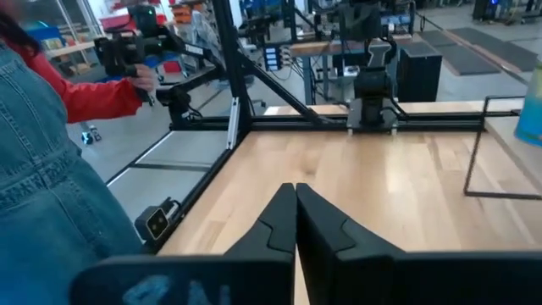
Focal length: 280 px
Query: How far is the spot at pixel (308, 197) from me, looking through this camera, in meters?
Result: The camera sees the spot at pixel (308, 197) at a depth of 0.090 meters.
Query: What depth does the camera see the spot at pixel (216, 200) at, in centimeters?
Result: The range from the camera to the spot at pixel (216, 200) is 57.5 centimeters.
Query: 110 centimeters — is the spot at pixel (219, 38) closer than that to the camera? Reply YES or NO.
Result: YES.
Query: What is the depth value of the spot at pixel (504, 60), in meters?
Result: In this image, the depth of the spot at pixel (504, 60) is roughly 3.303 meters.
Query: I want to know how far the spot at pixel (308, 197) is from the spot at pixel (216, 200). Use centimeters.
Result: The Euclidean distance from the spot at pixel (308, 197) to the spot at pixel (216, 200) measures 50.8 centimeters.
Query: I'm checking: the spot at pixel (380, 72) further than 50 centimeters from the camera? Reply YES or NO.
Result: YES.
